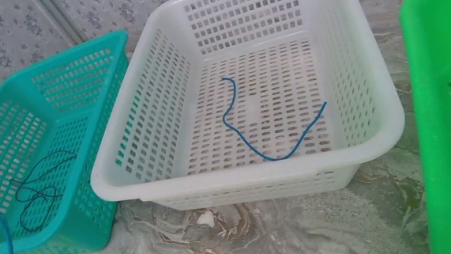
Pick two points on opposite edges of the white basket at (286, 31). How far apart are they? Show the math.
True size ≈ 26.6 cm
Opposite edges: (116, 101), (385, 66)
Apparent size = √((385 - 116)² + (101 - 66)²) = 271 px
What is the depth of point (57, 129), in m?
0.570
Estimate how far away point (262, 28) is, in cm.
46.8
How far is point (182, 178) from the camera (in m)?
0.244
